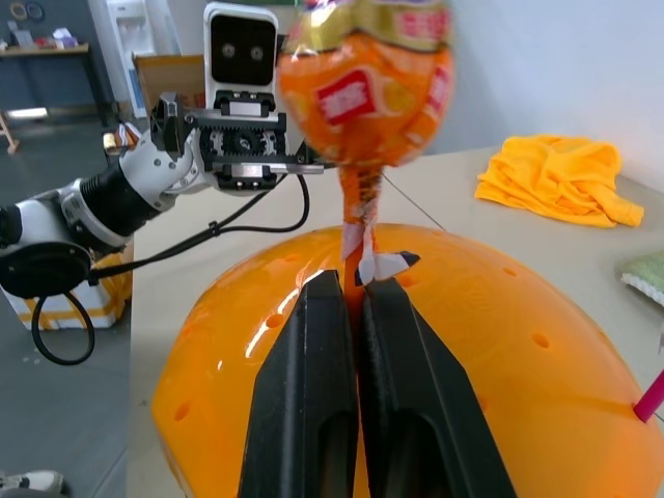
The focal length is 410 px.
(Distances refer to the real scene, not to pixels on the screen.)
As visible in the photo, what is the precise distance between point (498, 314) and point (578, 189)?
55.7 centimetres

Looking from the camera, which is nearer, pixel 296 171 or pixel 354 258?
pixel 354 258

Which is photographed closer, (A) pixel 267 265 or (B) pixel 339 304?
(B) pixel 339 304

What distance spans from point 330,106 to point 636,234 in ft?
2.021

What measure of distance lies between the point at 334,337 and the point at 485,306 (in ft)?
0.257

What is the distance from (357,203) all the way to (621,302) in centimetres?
45.2

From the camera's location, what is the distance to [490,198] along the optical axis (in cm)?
62.0

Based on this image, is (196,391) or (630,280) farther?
(630,280)

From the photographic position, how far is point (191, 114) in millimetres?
223

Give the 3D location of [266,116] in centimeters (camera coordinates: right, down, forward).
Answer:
(-3.4, -7.5, 23.3)

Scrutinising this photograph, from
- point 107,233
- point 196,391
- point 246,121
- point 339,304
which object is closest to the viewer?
point 339,304

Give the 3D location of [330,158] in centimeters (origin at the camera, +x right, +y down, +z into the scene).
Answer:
(0.1, -1.6, 7.3)

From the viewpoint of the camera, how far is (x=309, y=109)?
6.7 cm

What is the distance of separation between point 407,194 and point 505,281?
20.62 inches

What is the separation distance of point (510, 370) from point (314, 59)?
0.096m

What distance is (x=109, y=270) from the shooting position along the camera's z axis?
35.4 centimetres

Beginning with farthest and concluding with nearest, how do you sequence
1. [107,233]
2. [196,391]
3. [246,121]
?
[107,233] > [246,121] > [196,391]

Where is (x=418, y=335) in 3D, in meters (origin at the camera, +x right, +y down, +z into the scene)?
(0.016, 0.015, 0.070)

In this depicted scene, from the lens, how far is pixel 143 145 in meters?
0.298

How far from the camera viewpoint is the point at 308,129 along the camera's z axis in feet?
0.228

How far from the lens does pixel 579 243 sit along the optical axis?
51.5 centimetres

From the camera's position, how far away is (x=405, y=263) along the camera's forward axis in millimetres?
91

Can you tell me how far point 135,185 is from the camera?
0.302 meters
